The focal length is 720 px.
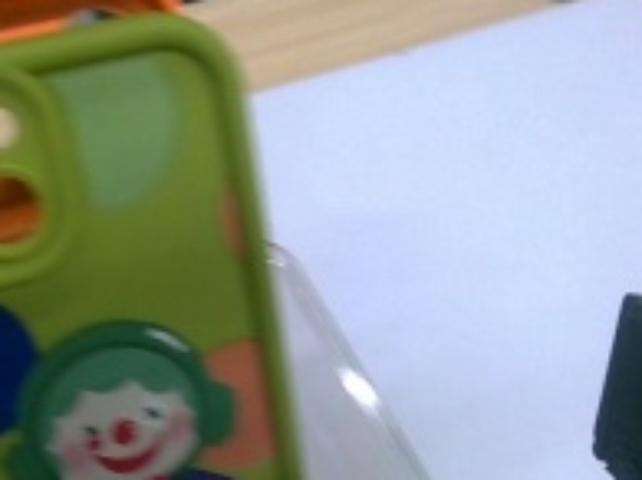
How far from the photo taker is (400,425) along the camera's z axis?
0.230 meters

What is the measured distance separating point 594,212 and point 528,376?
0.085m

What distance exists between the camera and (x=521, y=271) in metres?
0.278

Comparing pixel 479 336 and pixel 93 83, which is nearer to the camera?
pixel 93 83

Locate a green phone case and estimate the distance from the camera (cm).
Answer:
(97, 333), 14.1 cm

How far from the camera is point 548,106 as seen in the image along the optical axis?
0.338 metres

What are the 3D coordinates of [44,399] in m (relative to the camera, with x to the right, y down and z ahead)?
(-0.057, 0.033, 0.140)

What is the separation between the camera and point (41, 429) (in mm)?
141

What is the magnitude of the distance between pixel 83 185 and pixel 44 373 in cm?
4.0

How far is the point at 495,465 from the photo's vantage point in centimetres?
22.8

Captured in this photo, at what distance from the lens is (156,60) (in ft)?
0.430

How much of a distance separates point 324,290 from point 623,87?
0.185 metres

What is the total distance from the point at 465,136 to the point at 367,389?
0.131m

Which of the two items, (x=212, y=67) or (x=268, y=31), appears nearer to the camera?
(x=212, y=67)

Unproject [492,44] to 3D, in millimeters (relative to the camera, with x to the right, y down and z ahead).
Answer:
(78, -92, 361)

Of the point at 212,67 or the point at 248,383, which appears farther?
the point at 248,383

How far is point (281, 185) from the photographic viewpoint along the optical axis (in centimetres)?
28.6

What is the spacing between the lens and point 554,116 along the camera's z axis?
33.5 centimetres
